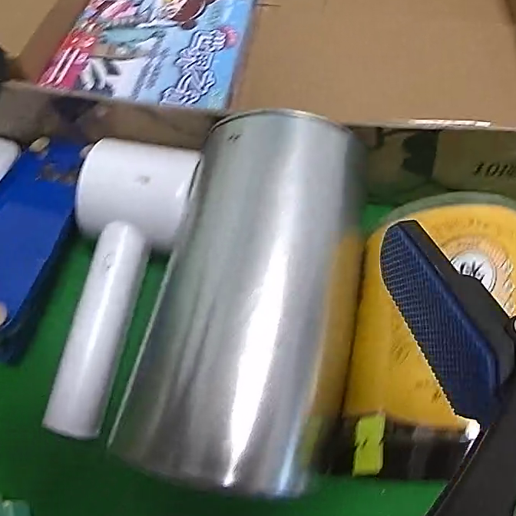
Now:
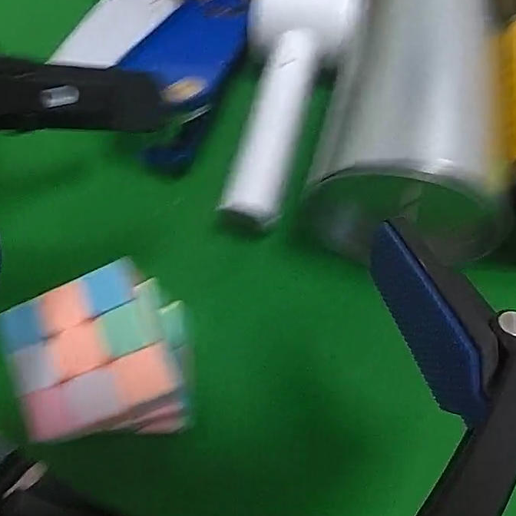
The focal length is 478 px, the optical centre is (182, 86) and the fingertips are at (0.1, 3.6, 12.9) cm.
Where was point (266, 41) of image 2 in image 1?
[91, 228]
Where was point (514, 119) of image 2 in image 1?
[355, 363]
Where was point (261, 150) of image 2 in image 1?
[74, 376]
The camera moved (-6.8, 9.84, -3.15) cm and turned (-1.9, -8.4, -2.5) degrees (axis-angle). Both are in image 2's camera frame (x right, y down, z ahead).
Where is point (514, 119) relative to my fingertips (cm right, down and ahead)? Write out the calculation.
Match in image 1: (355, 363)
Lens distortion: too large to triangulate
Depth by eye ≈ 17.9 cm
Right of the camera ≈ 15.2 cm
Down from the camera ≈ 1.5 cm
From the fingertips = (right, down, depth) − fingertips = (15.2, 1.5, 17.9) − (0.1, 3.6, 12.9) = (15.1, -2.1, 5.0) cm
Would closing now pinch that exact spot? no
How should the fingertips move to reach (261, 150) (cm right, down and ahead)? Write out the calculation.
Match in image 1: (74, 376)
Lens distortion: too large to triangulate
Depth by eye ≈ 23.5 cm
Right of the camera = (x − centre x) × depth / focal length = (261 − 182) × 23.5 / 478 = 3.9 cm
Down from the camera = (y − centre y) × depth / focal length = (150 − 86) × 23.5 / 478 = 3.1 cm
From the fingertips = (right, down, depth) − fingertips = (3.9, 3.1, 23.5) − (0.1, 3.6, 12.9) = (3.8, -0.5, 10.6) cm
Would closing now pinch that exact spot? no
